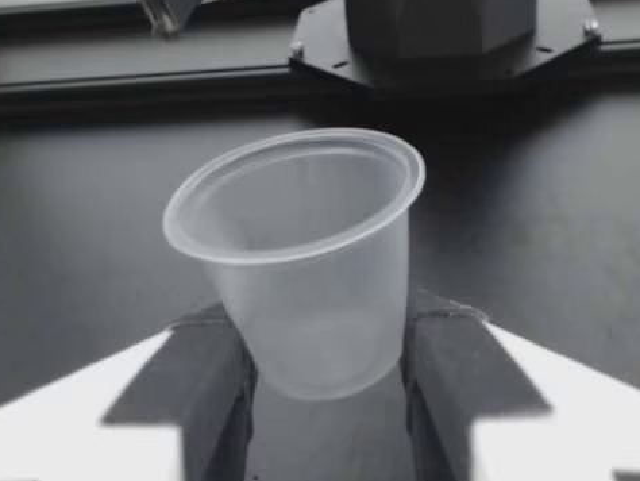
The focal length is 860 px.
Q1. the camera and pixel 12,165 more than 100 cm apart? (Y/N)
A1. N

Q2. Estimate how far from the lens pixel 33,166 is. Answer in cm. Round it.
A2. 54 cm

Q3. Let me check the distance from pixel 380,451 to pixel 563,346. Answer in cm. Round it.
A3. 9 cm

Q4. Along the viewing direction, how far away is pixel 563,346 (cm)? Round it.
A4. 34 cm

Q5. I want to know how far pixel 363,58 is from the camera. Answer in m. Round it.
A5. 0.56 m

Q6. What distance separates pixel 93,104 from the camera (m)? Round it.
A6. 0.60 m

